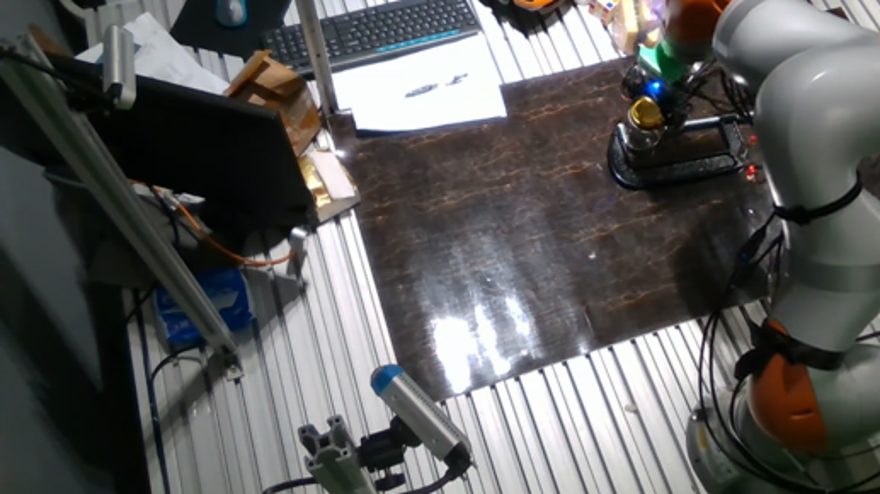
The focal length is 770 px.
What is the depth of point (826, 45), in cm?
95.2
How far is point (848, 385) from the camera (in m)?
0.953
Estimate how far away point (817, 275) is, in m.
0.924
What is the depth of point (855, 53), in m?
0.865
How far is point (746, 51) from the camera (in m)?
1.005
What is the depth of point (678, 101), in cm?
144.6
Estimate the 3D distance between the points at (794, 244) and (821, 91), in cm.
20.0
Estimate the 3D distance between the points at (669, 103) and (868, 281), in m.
0.632
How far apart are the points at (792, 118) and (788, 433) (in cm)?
39.7
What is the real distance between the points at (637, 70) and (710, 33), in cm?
27.6
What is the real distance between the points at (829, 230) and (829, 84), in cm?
17.1
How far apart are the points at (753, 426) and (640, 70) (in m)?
0.730
